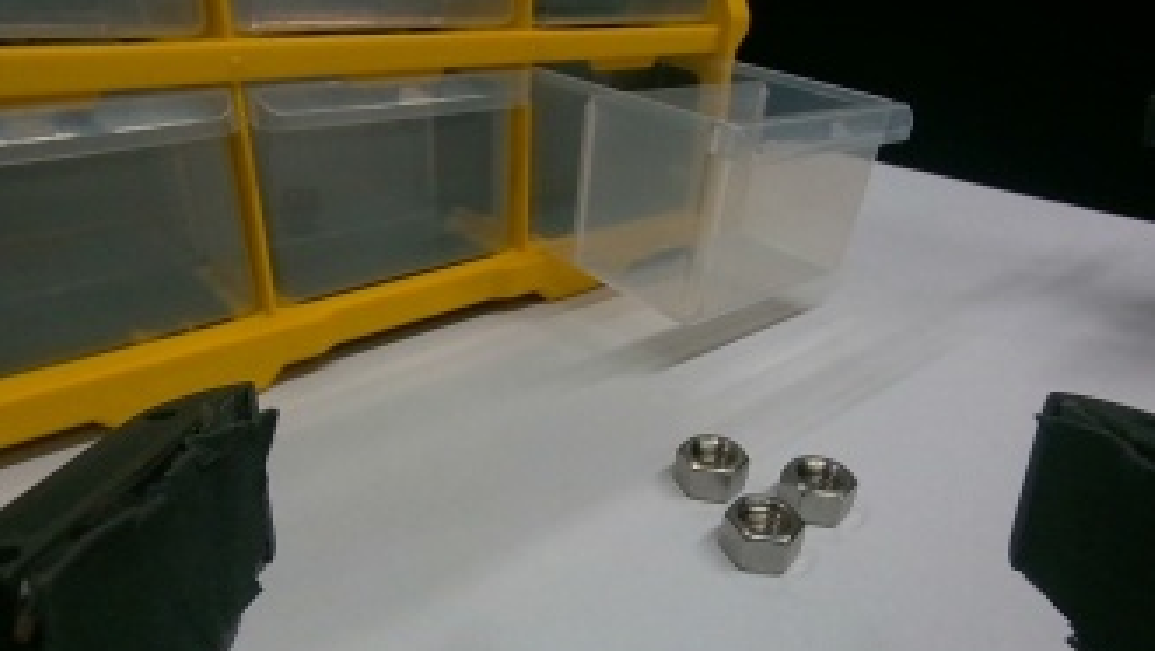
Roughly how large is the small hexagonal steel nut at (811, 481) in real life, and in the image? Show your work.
Real span ≈ 2.3 cm
Opposite edges: (791, 461), (846, 515)
Span in the image = √((846 - 791)² + (515 - 461)²) = 77 px
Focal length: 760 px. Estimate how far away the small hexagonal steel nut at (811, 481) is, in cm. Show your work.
Distance from the camera = focal length × real span / span in the image = 760 × 2.3 / 77 = 22.7 cm
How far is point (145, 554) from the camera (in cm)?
6.8
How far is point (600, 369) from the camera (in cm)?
31.3
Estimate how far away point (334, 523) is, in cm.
22.3
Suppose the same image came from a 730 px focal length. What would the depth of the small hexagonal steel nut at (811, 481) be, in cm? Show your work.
Distance from the camera = focal length × real span / span in the image = 730 × 2.3 / 77 = 21.8 cm
